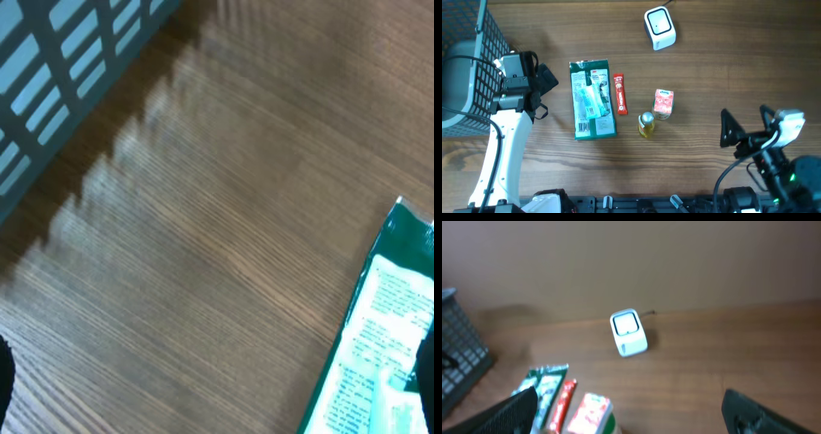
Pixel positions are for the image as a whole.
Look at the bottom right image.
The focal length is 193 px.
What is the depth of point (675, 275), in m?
0.63
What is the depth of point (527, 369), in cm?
64.7
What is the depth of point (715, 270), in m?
0.60
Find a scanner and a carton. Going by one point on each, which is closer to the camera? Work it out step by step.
Scanner: at (628, 331), depth ≈ 57.4 cm
Carton: at (590, 413), depth ≈ 33.6 cm
Depths: 33.6 < 57.4
Closer to the camera: carton
